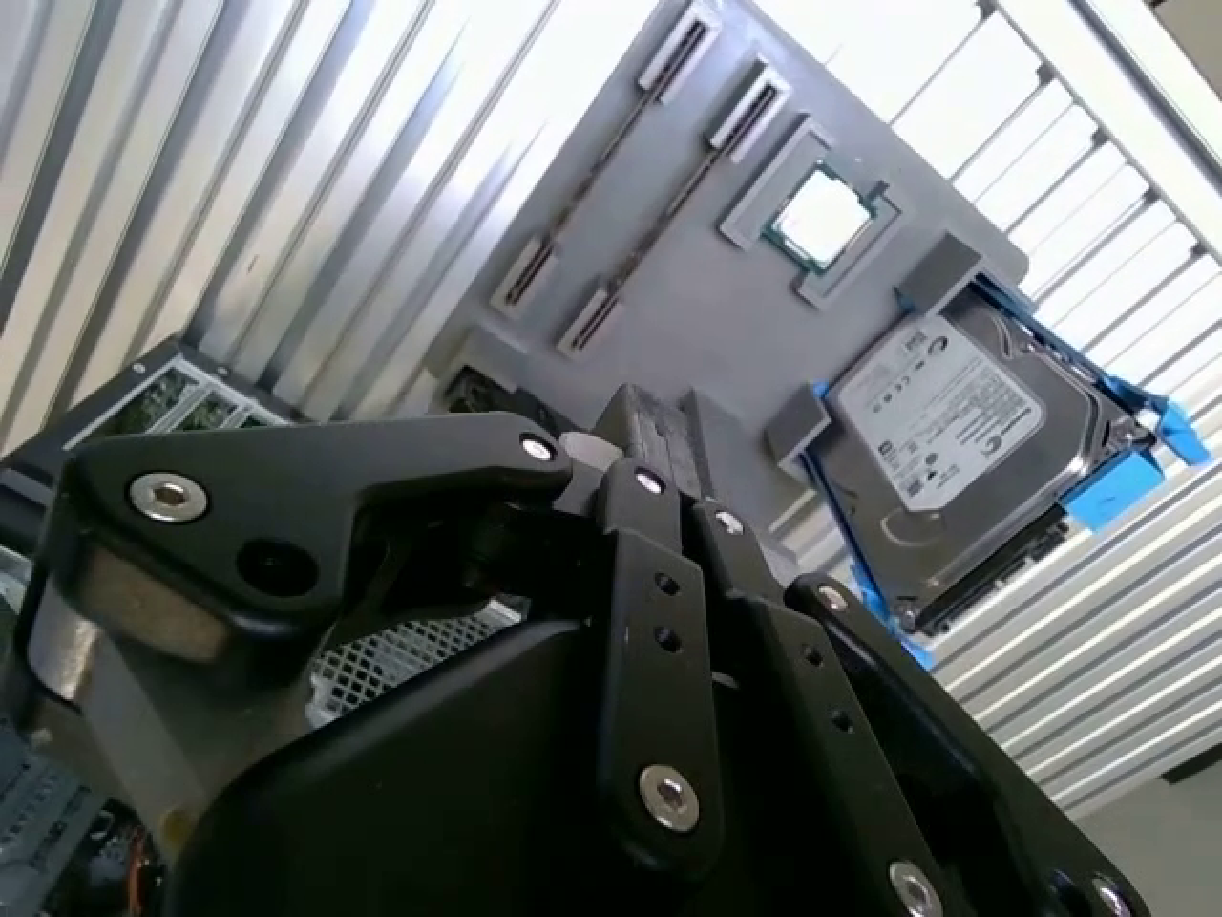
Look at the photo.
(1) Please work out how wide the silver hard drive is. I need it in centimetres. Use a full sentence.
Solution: The silver hard drive has a width of 10.0 centimeters.
